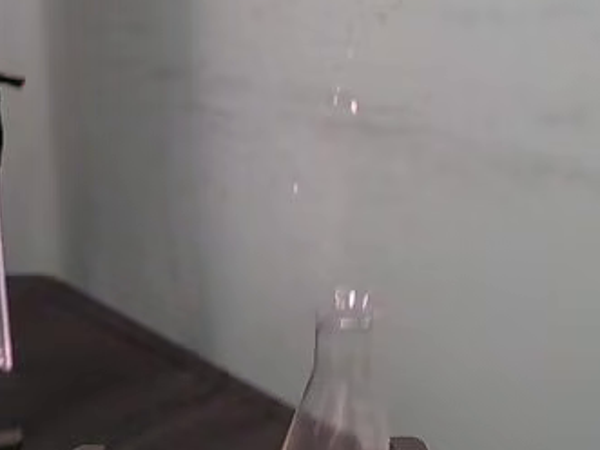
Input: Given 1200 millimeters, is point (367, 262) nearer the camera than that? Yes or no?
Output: yes
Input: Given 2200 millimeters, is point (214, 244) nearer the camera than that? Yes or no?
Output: yes
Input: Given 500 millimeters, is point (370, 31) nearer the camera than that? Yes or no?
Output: no
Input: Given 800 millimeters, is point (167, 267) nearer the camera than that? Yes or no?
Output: no
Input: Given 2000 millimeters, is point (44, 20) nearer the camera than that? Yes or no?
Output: yes
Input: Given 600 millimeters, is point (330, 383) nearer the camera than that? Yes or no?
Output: yes
